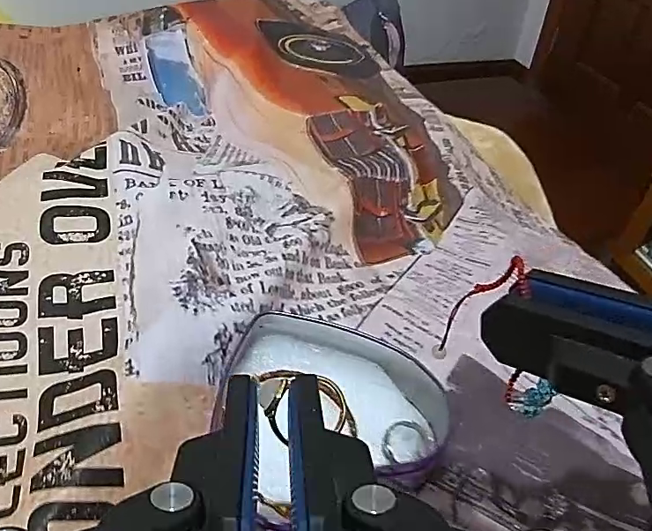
Question: Distance to the point at <144, 13> exceeds distance to the point at <109, 81> by how much?
A. 11 in B. 3 in C. 6 in
Answer: C.

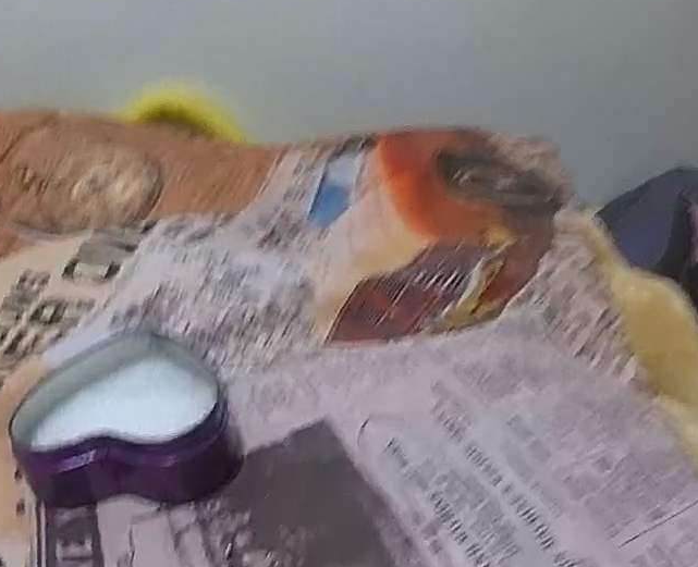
Question: Distance to the point at <377, 248> exceeds distance to the point at <472, 268> by how much?
A. 4 in B. 2 in
Answer: A.

